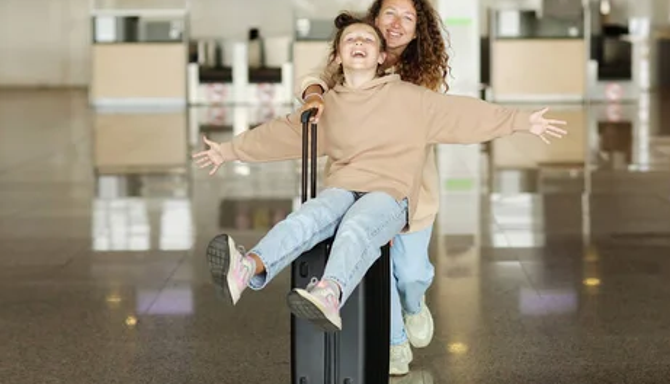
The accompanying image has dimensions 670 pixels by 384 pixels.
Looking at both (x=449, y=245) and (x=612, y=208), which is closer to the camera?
(x=449, y=245)

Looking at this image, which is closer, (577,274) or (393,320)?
(393,320)

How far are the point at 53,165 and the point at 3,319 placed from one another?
6853 mm

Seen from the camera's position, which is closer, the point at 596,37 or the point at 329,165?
the point at 329,165

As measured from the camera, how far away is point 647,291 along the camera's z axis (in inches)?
260

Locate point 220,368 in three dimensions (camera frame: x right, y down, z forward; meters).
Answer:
(-0.42, 0.65, 5.17)

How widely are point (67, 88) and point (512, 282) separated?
21.4 m

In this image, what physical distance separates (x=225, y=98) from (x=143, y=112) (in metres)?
2.86

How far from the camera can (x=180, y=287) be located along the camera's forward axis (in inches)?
269

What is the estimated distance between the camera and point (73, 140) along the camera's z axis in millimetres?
15559

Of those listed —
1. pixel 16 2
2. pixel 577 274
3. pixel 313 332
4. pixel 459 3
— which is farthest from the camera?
pixel 16 2

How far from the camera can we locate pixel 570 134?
15.7 m

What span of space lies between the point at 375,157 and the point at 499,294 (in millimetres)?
2231

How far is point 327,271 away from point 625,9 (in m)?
22.9

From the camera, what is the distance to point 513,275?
7.03 meters

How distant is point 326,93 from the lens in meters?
4.56

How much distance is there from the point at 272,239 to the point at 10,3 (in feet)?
79.6

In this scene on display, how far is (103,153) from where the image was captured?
545 inches

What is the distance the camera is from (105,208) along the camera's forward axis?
9.79 m

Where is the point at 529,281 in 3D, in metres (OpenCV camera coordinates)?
(0.95, 0.44, 6.87)

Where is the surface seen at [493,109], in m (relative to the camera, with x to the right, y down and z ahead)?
(0.51, -0.26, 4.49)

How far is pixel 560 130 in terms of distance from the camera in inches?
179

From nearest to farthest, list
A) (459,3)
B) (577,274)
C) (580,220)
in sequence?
1. (577,274)
2. (580,220)
3. (459,3)
